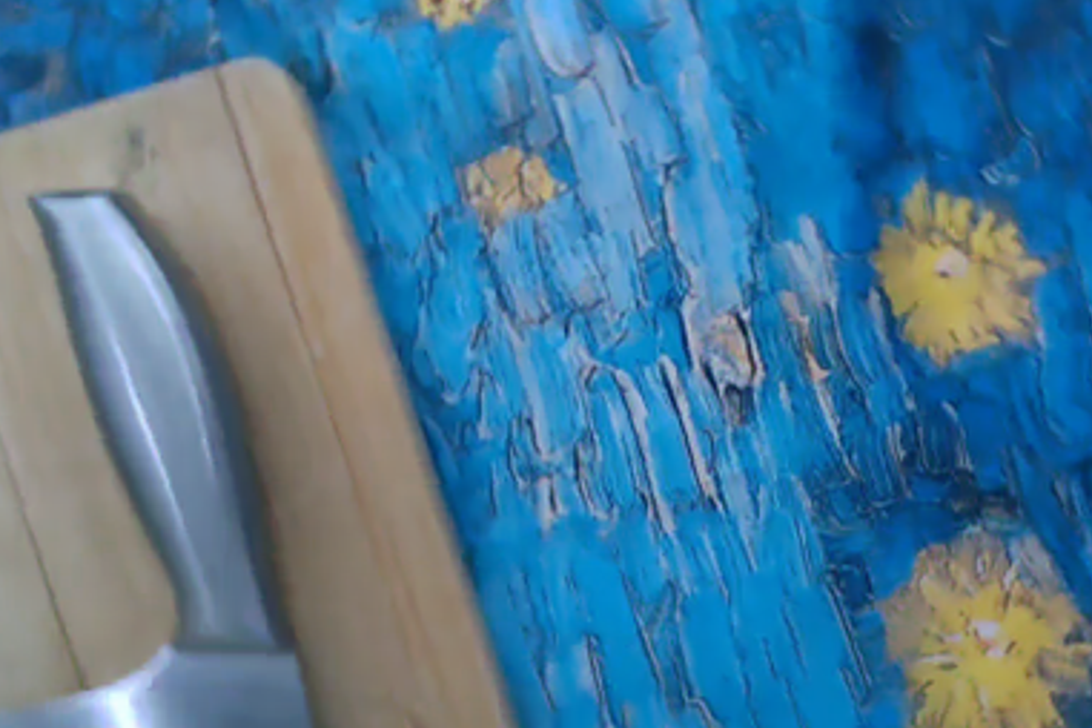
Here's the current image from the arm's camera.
Q1. What's the grasp width for the handle @ [141, 336]?
A1. 3.0 centimetres

Q2. What depth would a depth sensor at the camera report for the painted blue cloth @ [815, 182]?
A2. 34.3 centimetres

Q3. depth of the handle @ [141, 336]
A3. 30.6 centimetres

